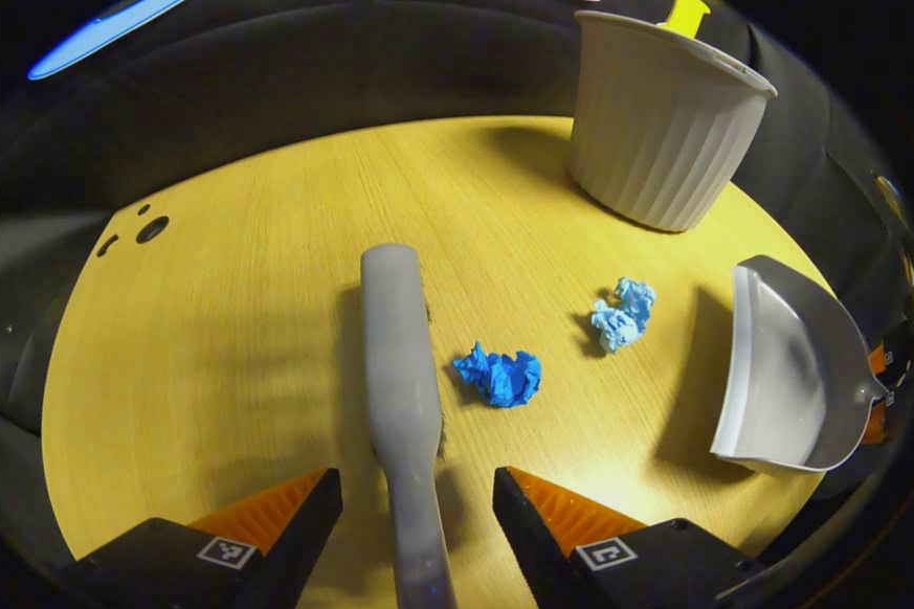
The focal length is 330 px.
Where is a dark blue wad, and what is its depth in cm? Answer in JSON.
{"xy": [498, 376], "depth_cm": 18.2}
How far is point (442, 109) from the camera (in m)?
0.395
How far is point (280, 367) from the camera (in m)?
0.211
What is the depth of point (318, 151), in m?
0.387
